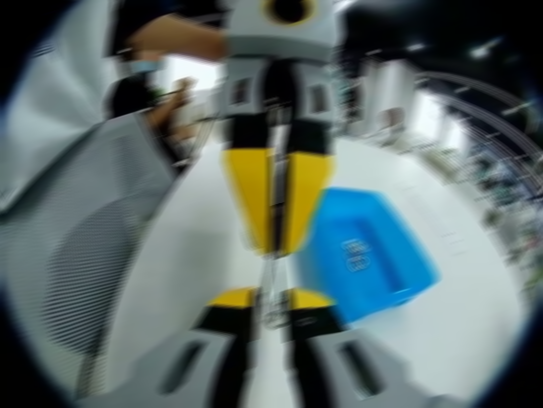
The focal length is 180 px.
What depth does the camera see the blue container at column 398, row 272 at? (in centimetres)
About 17.7 centimetres
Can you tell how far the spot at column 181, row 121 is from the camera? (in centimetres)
About 333.5 centimetres
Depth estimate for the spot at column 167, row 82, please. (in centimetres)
About 312.7 centimetres
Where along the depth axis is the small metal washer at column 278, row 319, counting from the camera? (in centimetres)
About 14.2 centimetres
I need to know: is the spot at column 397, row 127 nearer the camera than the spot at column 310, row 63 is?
No
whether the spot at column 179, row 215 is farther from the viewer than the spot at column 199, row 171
No
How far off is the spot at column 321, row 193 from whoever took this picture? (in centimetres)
About 8.0 centimetres
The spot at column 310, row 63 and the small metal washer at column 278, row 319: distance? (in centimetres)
About 21.0 centimetres
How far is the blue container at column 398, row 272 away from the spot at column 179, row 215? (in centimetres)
About 31.1 centimetres
